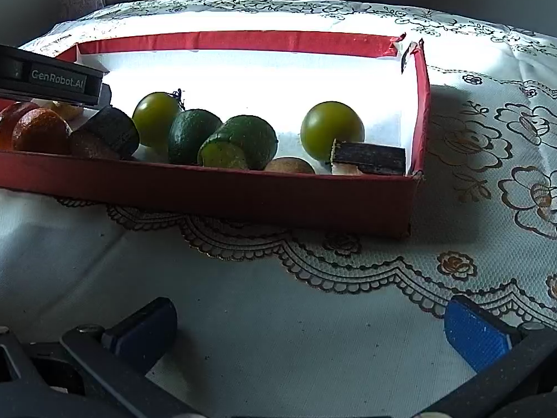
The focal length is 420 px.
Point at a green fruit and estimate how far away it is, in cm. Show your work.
Position in the image: (332, 121)
Opposite edges: (302, 145), (356, 113)
Size in the image = √((356 − 302)² + (145 − 113)²) = 63 px
True size ≈ 3.3 cm
Distance = focal length × true size / size in the image = 420 × 3.3 / 63 = 22.0 cm
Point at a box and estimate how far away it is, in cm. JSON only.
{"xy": [273, 76], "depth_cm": 32.1}
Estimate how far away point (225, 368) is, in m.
0.139
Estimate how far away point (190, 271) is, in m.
0.174
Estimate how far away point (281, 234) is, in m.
0.191
